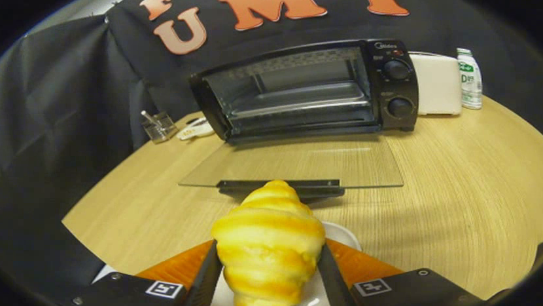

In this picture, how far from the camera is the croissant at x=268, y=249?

0.102 m

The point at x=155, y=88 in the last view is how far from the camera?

0.904 m

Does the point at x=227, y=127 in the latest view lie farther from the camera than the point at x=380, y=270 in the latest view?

Yes

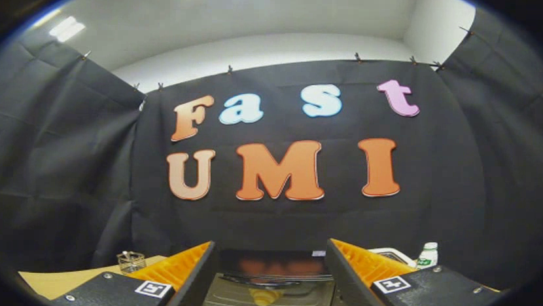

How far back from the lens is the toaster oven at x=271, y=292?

0.295 m

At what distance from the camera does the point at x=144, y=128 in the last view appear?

0.983 m

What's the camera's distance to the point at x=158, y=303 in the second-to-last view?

0.049 m

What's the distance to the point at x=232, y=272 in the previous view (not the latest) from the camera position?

0.102 m

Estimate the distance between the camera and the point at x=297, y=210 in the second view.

0.779 m

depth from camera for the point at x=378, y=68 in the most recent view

0.845 m

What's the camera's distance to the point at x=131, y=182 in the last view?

0.893 m

